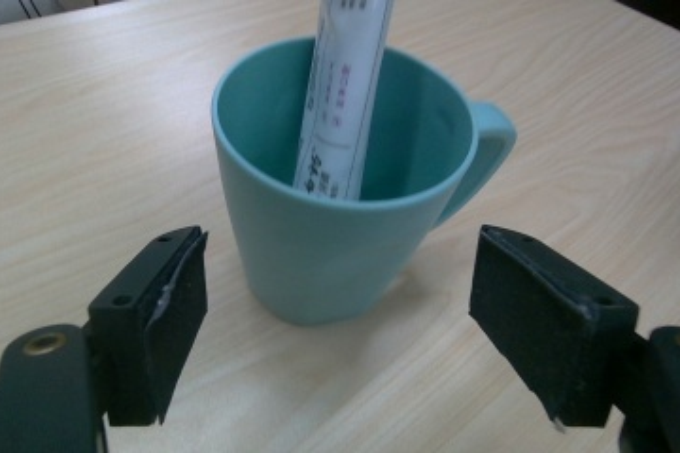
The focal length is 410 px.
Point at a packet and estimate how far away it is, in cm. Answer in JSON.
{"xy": [346, 97], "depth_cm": 13.3}
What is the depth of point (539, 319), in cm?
7.7
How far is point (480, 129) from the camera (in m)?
0.140
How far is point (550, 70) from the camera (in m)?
0.351
